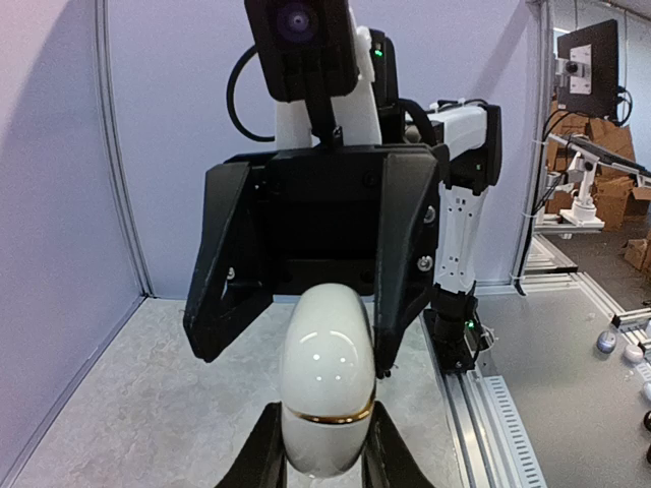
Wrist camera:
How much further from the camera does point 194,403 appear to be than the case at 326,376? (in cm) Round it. Approx. 47 cm.
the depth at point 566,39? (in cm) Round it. Approx. 61 cm.
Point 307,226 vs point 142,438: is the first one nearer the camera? Yes.
